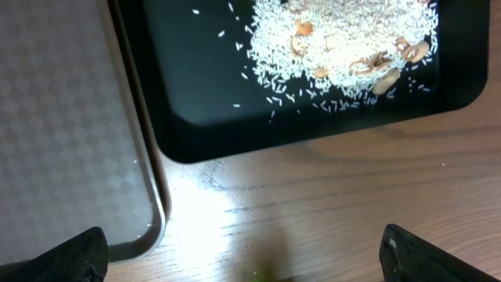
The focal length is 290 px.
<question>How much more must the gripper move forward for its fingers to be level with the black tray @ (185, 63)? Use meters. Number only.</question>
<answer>0.189</answer>
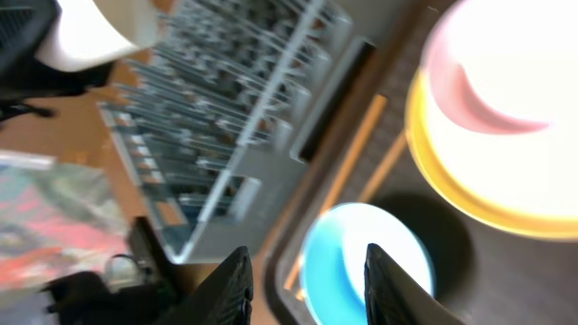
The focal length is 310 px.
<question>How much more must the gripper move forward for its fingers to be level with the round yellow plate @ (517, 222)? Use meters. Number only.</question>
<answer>0.112</answer>
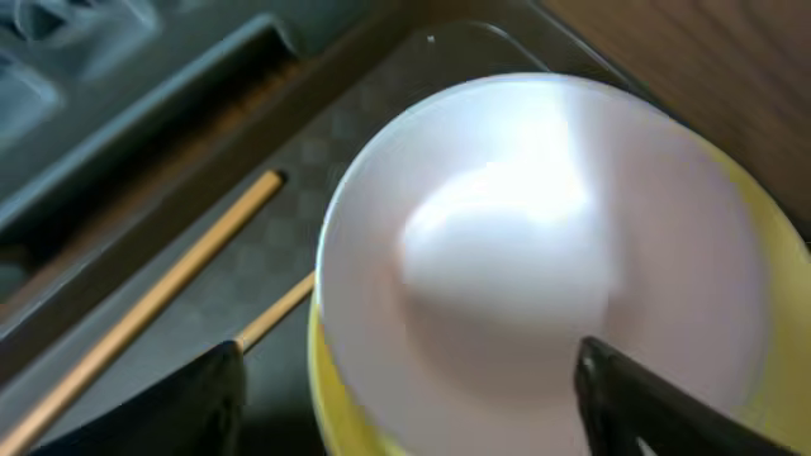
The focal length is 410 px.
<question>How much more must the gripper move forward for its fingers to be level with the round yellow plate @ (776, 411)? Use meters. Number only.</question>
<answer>0.034</answer>
